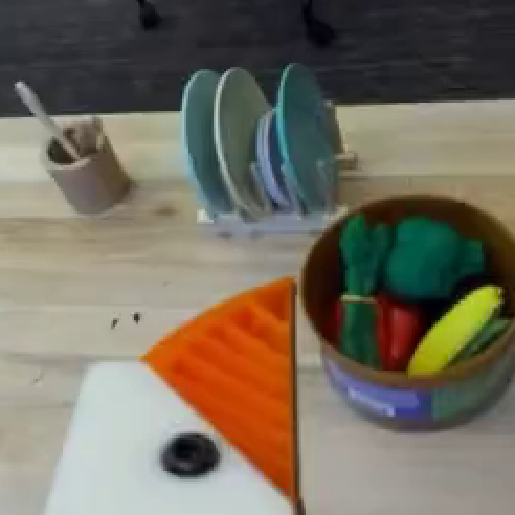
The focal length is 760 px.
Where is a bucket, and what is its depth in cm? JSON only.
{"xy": [430, 400], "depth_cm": 46.1}
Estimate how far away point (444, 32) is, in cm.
206.8
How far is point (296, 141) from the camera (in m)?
0.562
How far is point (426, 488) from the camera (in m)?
0.492
